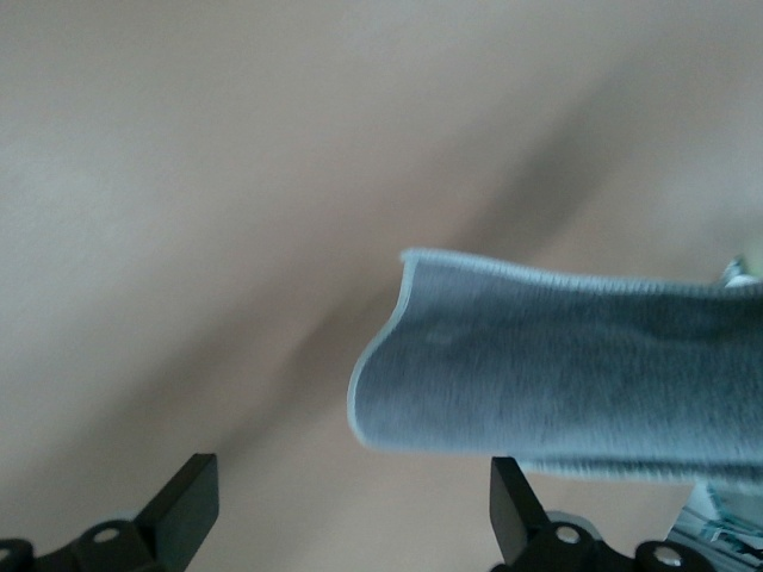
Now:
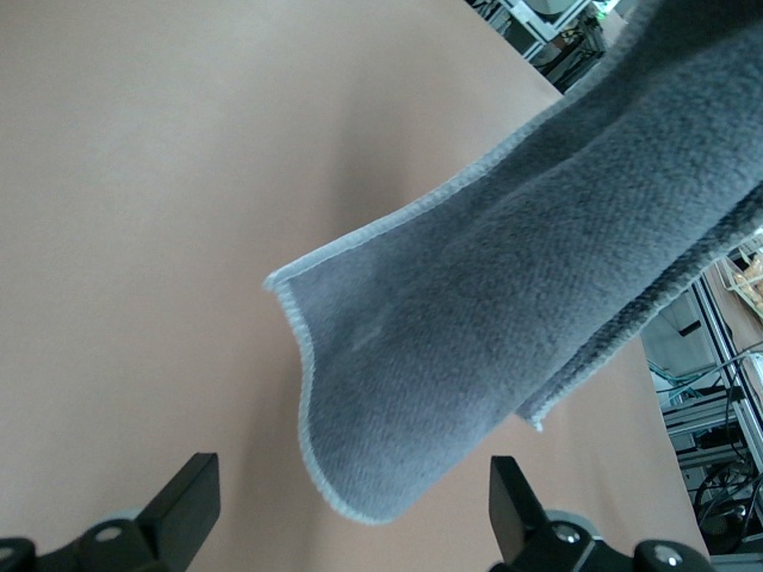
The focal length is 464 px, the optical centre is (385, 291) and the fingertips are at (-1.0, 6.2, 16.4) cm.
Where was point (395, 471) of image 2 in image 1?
[397, 428]
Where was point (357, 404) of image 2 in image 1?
[402, 373]
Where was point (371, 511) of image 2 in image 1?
[367, 436]
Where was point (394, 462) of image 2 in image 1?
[399, 424]
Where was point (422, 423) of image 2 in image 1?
[431, 418]
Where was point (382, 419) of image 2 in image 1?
[411, 395]
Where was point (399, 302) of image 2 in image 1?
[476, 334]
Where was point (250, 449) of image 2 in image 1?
[328, 319]
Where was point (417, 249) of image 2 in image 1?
[517, 305]
